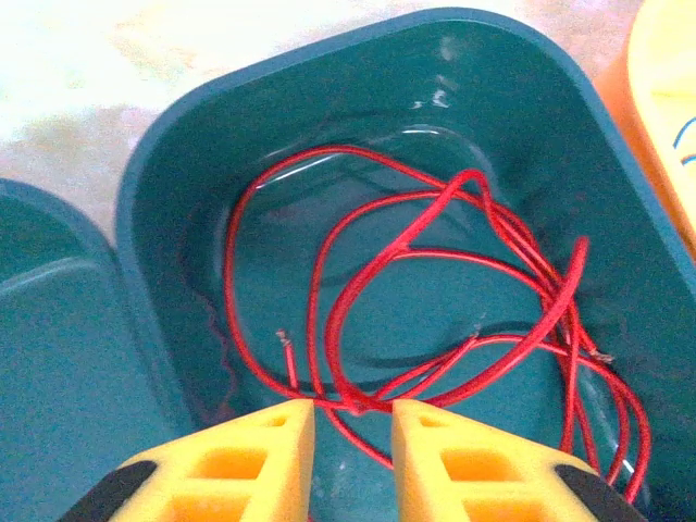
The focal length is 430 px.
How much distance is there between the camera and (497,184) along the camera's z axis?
7.72 inches

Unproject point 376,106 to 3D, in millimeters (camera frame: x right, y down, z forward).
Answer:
(12, -64, 178)

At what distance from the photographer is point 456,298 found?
0.19m

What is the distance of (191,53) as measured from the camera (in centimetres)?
21.2

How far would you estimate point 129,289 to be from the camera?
0.12m

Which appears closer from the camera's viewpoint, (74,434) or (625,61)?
(625,61)

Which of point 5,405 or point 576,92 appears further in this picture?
point 5,405

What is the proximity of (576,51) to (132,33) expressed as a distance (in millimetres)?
227

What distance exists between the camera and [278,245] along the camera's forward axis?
19.3 cm

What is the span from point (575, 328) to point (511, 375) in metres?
0.03

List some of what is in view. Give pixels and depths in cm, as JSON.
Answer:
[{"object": "teal tray", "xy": [512, 77], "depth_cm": 15.9}]

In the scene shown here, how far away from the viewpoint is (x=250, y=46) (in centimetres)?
21.4

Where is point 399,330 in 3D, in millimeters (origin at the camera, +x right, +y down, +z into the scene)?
(23, 31, 190)

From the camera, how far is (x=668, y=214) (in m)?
0.14

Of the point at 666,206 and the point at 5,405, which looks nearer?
the point at 666,206

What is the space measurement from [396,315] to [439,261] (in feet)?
0.10

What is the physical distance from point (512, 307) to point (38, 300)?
0.21 meters

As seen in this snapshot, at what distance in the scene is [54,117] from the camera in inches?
8.06
